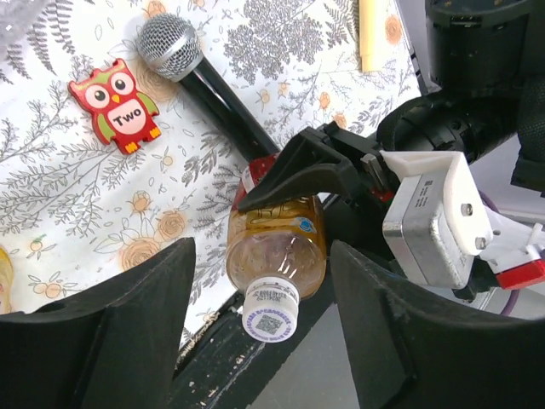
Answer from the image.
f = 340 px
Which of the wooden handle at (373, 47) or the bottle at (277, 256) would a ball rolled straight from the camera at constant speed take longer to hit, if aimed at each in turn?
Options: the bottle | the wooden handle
the wooden handle
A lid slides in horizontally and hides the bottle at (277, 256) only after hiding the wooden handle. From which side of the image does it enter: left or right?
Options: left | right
right
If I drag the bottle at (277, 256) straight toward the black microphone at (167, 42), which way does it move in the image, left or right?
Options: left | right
left
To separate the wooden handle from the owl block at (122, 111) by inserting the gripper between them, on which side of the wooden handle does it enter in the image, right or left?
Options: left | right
left
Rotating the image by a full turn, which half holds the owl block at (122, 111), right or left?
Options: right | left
left
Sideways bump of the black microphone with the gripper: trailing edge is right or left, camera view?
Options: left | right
right
